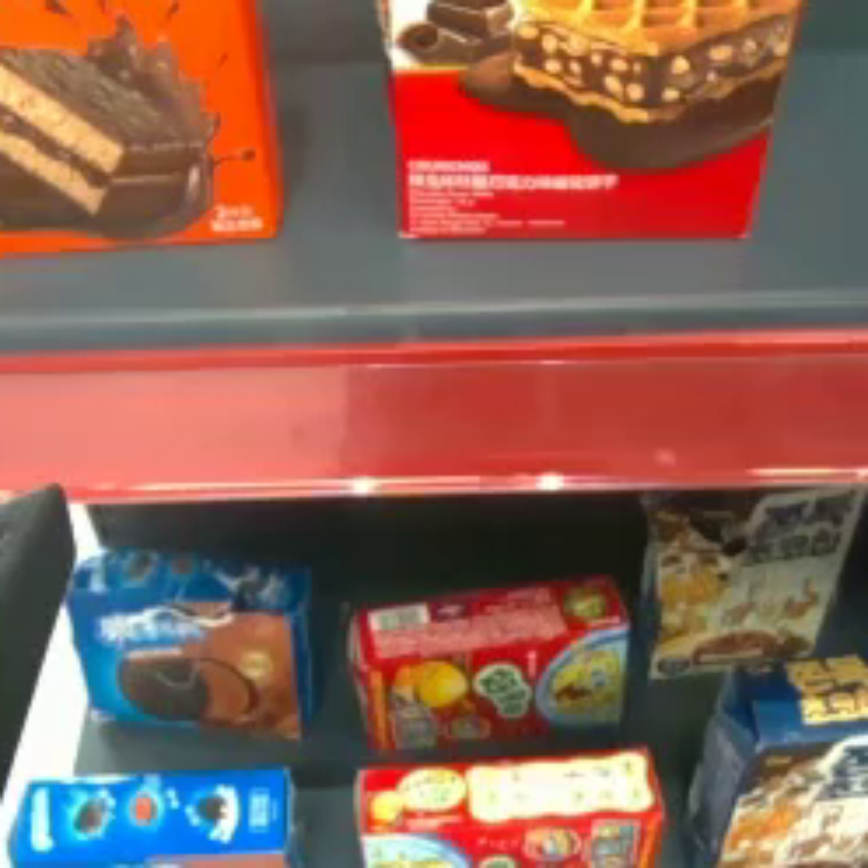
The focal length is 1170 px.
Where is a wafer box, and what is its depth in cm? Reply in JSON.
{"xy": [589, 68], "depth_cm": 27.6}
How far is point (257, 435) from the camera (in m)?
0.299
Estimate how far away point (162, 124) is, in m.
0.287
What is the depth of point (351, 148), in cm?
34.2
